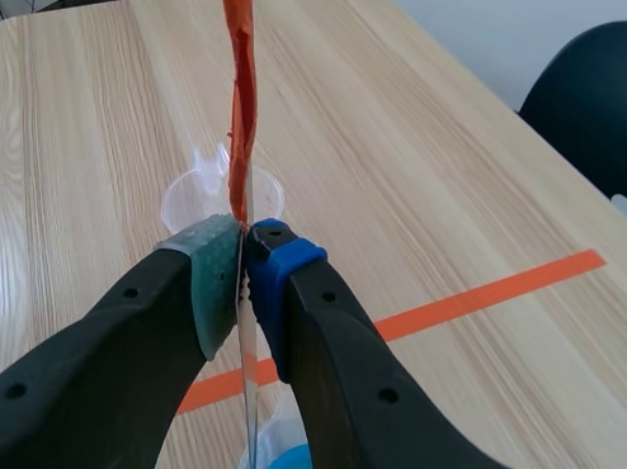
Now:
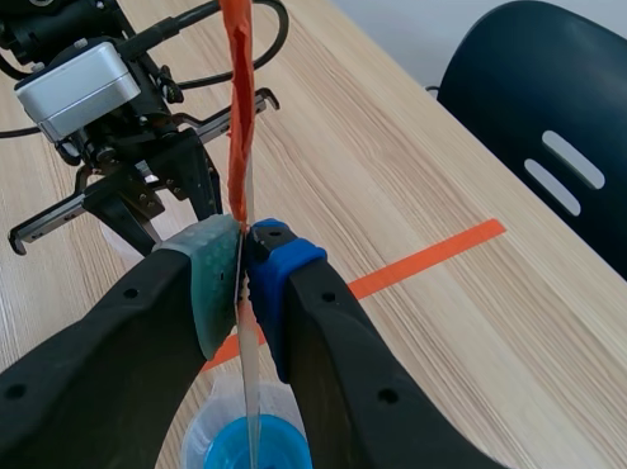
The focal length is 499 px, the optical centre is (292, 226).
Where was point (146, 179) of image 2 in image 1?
moved
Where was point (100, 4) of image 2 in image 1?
moved
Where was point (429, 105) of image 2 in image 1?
[516, 126]
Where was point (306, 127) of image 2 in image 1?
[381, 137]
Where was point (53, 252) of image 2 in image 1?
[104, 241]
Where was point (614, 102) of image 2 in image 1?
out of view
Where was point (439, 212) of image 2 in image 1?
[528, 237]
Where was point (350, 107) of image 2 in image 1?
[429, 120]
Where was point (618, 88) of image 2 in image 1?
out of view
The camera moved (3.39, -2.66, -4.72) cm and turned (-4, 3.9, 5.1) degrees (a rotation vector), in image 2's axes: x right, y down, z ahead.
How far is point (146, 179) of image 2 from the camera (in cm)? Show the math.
In image 1: it moved, so can't triangulate
Estimated depth ≈ 30.8 cm
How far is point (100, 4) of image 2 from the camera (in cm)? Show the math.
In image 1: it moved, so can't triangulate
Estimated depth ≈ 28.4 cm
